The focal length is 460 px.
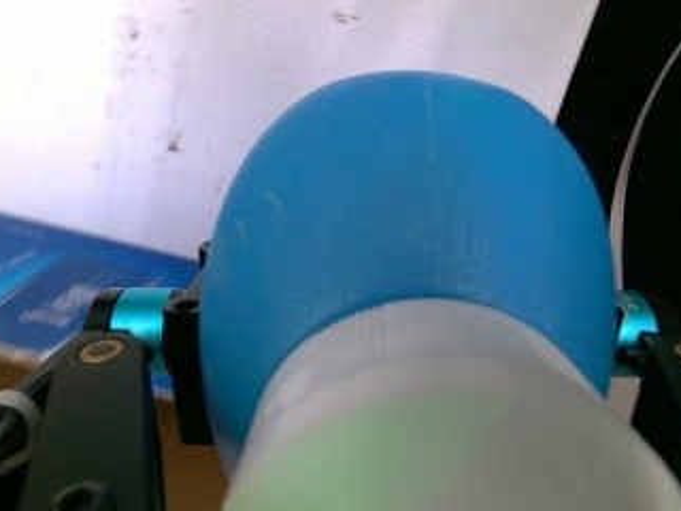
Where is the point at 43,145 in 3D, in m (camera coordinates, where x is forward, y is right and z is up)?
(0.325, -0.213, 0.079)

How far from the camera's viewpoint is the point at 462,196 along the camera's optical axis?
0.273 feet

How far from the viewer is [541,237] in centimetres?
8.4

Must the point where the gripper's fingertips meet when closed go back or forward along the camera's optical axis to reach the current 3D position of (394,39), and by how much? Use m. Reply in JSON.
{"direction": "forward", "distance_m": 0.197}

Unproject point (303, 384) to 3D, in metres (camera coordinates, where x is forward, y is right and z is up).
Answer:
(0.066, -0.005, -0.018)

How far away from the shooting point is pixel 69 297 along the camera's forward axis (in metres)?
0.25

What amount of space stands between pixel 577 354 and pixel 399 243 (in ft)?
0.12

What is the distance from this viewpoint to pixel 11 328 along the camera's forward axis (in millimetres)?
206

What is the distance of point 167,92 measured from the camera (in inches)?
12.45

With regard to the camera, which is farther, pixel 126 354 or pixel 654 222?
pixel 654 222

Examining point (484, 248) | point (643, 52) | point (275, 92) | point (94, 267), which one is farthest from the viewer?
point (643, 52)

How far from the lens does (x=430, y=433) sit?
0.05 m

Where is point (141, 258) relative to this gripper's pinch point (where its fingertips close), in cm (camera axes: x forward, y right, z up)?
(21.3, -14.9, 0.5)

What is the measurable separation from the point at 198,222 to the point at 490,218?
294 mm

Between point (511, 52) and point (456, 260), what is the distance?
290 millimetres

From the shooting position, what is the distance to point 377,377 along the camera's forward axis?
0.202 feet

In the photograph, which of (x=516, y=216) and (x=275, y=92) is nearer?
(x=516, y=216)

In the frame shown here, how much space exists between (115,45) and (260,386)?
310mm

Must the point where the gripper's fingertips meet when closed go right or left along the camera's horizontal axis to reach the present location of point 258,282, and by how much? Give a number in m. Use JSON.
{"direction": "left", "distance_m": 0.022}

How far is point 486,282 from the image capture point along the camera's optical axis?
0.08 m

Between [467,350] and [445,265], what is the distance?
0.02 meters

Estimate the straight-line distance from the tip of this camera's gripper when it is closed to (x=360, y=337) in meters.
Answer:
0.04

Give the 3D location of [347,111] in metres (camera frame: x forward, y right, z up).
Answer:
(0.093, 0.001, 0.029)

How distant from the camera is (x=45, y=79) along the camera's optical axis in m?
0.31

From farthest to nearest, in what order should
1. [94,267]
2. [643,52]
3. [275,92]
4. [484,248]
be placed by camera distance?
[643,52], [275,92], [94,267], [484,248]

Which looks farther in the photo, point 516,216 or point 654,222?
point 654,222
